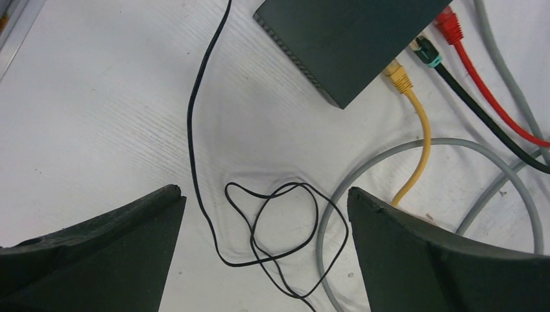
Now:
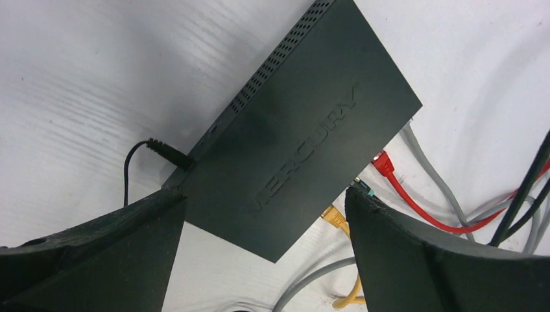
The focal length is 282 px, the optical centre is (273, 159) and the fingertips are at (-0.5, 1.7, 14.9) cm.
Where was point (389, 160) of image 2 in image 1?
[457, 22]
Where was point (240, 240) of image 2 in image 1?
[312, 66]
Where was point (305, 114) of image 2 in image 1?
out of view
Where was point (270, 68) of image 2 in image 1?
out of view
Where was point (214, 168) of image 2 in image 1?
out of view
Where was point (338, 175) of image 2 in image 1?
[401, 26]
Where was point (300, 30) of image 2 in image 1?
out of view
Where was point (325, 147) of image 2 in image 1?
out of view
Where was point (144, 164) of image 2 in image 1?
out of view
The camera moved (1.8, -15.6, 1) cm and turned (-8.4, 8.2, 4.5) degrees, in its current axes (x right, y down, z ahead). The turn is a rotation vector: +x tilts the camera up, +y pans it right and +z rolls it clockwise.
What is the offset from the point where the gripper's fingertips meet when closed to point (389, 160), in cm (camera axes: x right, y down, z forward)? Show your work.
Match in image 1: (457, 22)
Lens distortion: small
Without the rotation = (457, 22) rotated by (8.4, -8.2, -4.5) degrees = (404, -33)
Disparity in y = -33 - 160 = -193 px
Pixels from centre = -33 - 159 = -192 px
Depth = (focal length * move down - pixels from centre * move ahead) / disparity = (282 * (-15.6) - (-192) * 1) / (-193) = (-4399.2 - (-192)) / (-193) = -4207.2 / (-193) = 21.8 cm
Right of the camera = (x - centre x) * depth / focal length = (389 - 273) * 21.8 / 282 = 9.0 cm
Down from the camera = (y - centre y) * depth / focal length = (160 - 159) * 21.8 / 282 = 0.1 cm
Offset = (right, down, depth) - fingertips = (9.0, 0.1, 21.8) - (-0.5, 1.7, 14.9) = (9.5, -1.6, 6.9) cm
Between the fingers? no
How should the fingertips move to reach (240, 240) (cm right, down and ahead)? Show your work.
Match in image 1: (312, 66)
Lens distortion: small
Without the rotation = (312, 66) rotated by (8.4, -8.2, -4.5) degrees = (263, 17)
Disparity in y = 17 - 240 = -223 px
Pixels from centre = 17 - 159 = -142 px
Depth = (focal length * move down - pixels from centre * move ahead) / disparity = (282 * (-15.6) - (-142) * 1) / (-223) = (-4399.2 - (-142)) / (-223) = -4257.2 / (-223) = 19.1 cm
Right of the camera = (x - centre x) * depth / focal length = (240 - 273) * 19.1 / 282 = -2.2 cm
Down from the camera = (y - centre y) * depth / focal length = (240 - 159) * 19.1 / 282 = 5.5 cm
Offset = (right, down, depth) - fingertips = (-2.2, 5.5, 19.1) - (-0.5, 1.7, 14.9) = (-1.7, 3.8, 4.2) cm
Between the fingers? no
